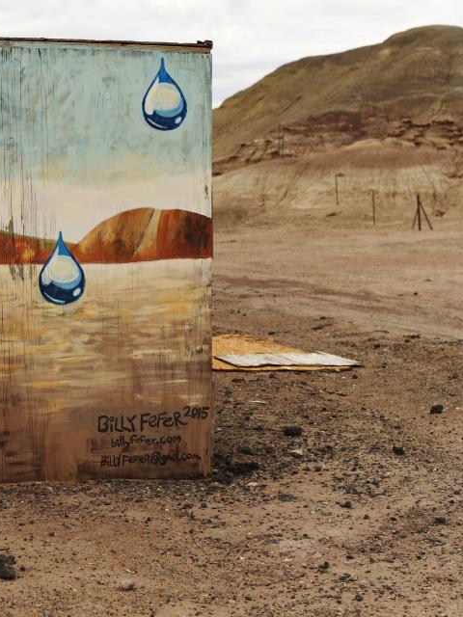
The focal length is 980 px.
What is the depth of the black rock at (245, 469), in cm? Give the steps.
Edges: (227, 468), (259, 466)
True size ~ 20.3 cm
Apparent size = sqrt((259 - 227)**2 + (468 - 466)**2) = 32 px
Depth = focal length * true size / apparent size = 980 * 20.3 / 32 = 621.7 cm
